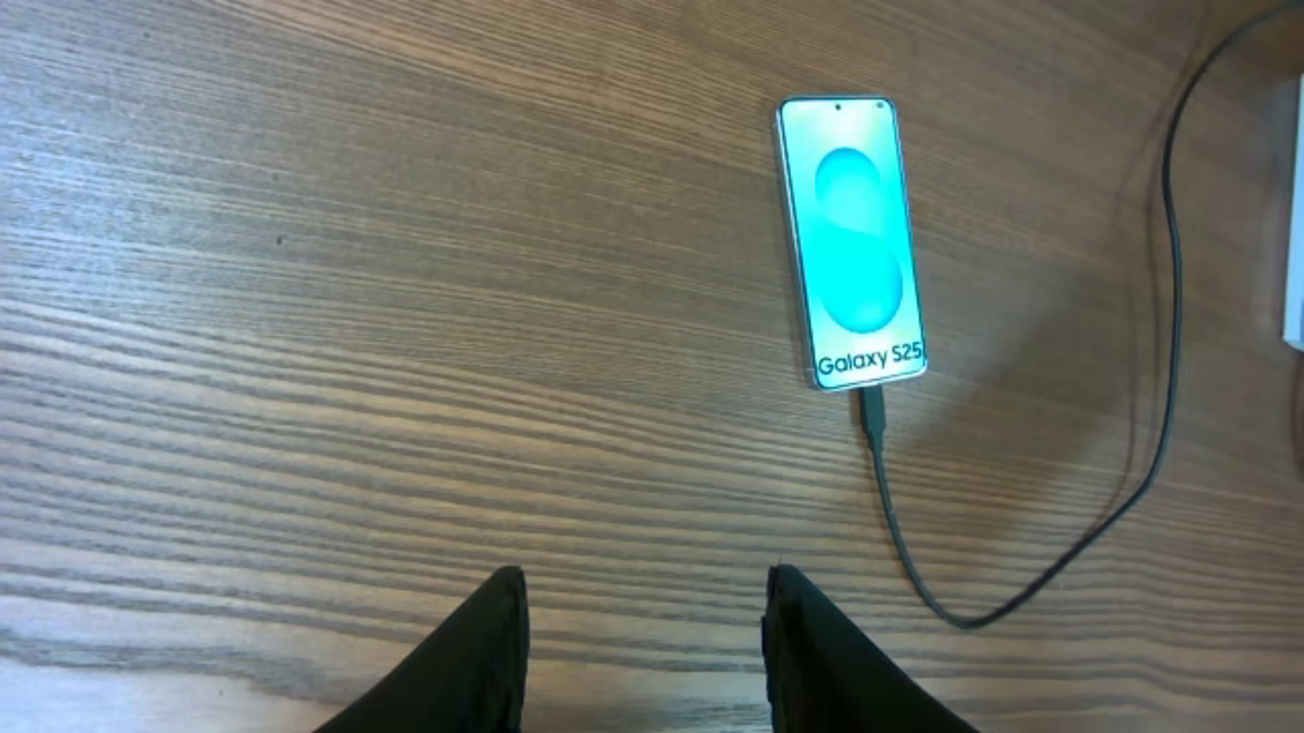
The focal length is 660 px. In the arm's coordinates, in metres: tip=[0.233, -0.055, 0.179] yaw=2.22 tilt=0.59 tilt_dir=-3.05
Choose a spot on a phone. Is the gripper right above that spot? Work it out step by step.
Phone: pixel (836, 131)
Spot straight below the gripper: (495, 462)
Offset right in the image: about 0.163 m
Offset up in the image: about 0.163 m
Image right, in the arm's axes = (cos(yaw), sin(yaw)) = (cos(2.22), sin(2.22)) = (-0.605, 0.797)
Image up, in the arm's axes = (-sin(yaw), cos(yaw)) = (-0.797, -0.605)
Move = offset right * image right + offset up * image up = 0.163 * (-0.605, 0.797) + 0.163 * (-0.797, -0.605) = (-0.229, 0.031) m
New position = tip + move = (0.233, -0.055) + (-0.229, 0.031) = (0.004, -0.024) m
Length of the move = sqrt((-0.229)^2 + 0.031^2) = 0.231 m
Lined up (within 0.02 m)? 0.231 >= 0.02, so no
